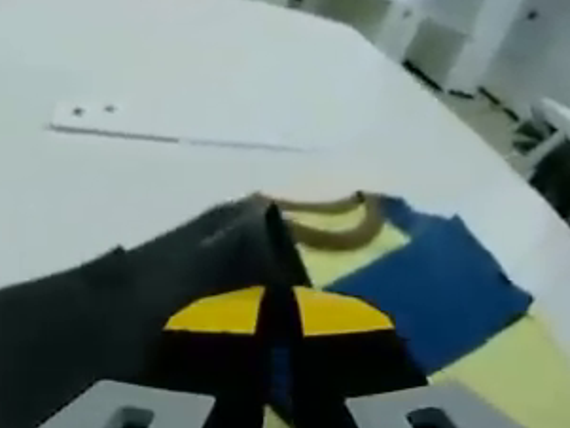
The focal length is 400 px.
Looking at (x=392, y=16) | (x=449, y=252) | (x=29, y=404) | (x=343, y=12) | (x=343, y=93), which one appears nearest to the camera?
(x=29, y=404)

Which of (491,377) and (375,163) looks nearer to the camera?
(491,377)

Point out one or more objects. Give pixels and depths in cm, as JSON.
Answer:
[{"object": "thin pale sheet", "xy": [137, 124], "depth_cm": 36.0}]

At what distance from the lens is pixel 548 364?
1.018 ft

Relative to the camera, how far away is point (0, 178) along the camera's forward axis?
245 millimetres

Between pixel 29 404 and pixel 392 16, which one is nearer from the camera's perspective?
pixel 29 404

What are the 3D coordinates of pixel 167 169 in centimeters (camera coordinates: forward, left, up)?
(33.3, 10.0, 3.6)

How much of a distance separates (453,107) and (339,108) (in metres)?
3.398

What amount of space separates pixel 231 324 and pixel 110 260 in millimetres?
182

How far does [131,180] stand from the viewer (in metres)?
0.307

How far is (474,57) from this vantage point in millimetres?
3652

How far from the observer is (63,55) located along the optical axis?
0.391 metres

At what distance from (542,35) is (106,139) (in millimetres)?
4859

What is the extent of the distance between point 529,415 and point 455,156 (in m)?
0.437

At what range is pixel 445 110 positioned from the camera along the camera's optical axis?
77.1cm

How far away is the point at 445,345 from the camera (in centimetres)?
28.8

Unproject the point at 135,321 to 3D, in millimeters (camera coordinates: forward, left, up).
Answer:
(222, 86, -67)

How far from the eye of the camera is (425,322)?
30.0cm
